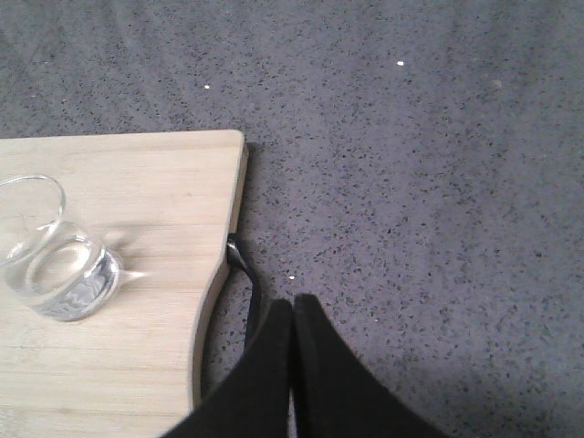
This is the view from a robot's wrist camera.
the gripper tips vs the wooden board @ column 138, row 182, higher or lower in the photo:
lower
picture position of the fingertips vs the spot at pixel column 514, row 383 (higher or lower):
higher
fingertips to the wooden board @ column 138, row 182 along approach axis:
16.7 cm
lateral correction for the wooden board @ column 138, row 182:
left 9.5 cm
